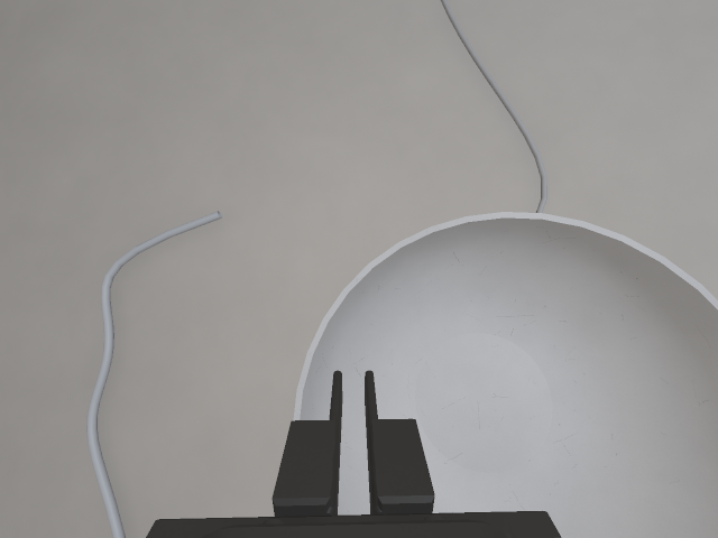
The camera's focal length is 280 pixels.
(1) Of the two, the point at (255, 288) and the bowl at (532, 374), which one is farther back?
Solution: The point at (255, 288) is further.
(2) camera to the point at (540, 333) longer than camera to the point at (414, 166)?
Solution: No
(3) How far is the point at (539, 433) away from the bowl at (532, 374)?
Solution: It's about 0.03 meters.
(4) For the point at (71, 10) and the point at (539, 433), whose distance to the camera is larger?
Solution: The point at (71, 10) is deeper.
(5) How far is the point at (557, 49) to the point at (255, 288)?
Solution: Around 0.28 meters.
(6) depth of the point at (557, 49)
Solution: Depth: 0.21 meters.
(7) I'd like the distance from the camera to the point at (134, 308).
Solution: The point at (134, 308) sits about 0.22 meters away.
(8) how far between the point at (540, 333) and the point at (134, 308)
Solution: Best guess: 0.29 meters.
